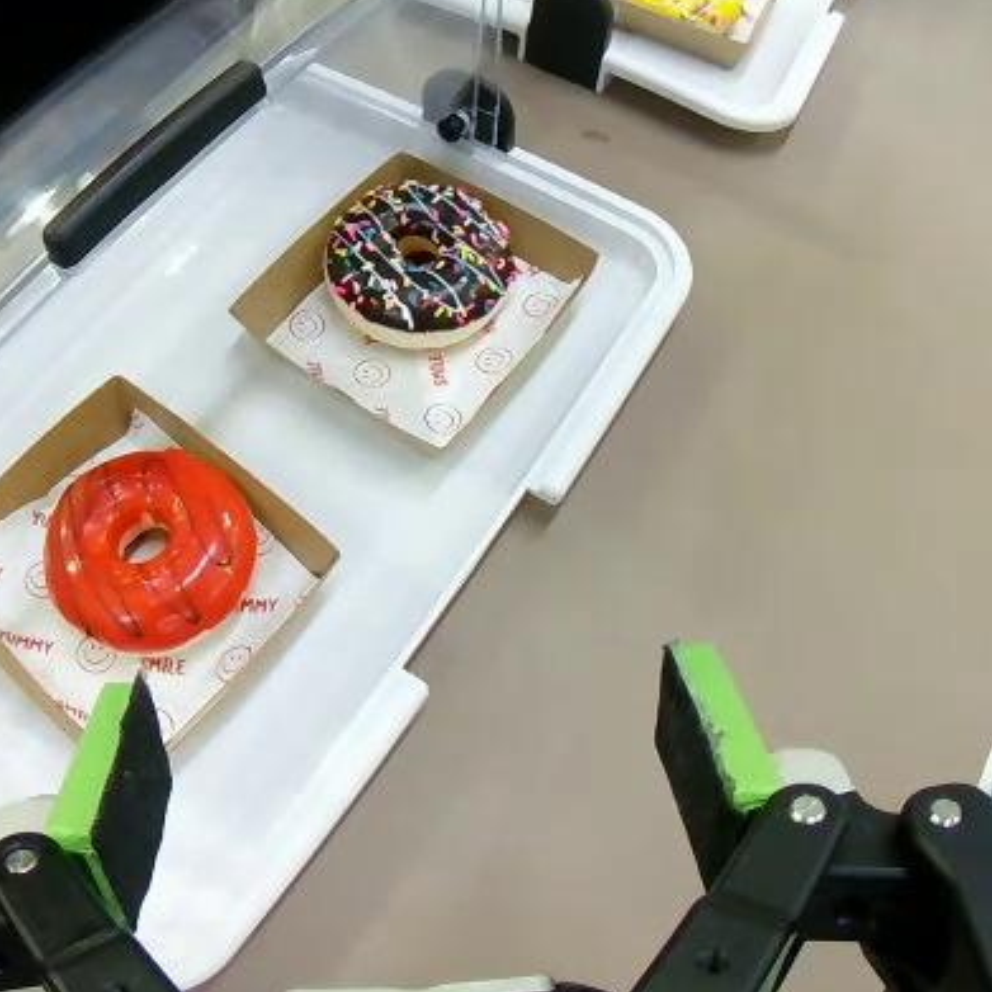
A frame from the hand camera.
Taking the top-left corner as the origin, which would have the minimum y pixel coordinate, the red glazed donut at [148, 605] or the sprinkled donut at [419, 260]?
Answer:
the sprinkled donut
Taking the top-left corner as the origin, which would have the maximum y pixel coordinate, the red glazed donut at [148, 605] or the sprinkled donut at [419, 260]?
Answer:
the red glazed donut
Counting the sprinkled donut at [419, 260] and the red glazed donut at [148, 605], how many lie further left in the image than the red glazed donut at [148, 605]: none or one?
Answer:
none
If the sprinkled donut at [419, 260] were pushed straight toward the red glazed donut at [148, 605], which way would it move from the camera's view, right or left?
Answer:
left
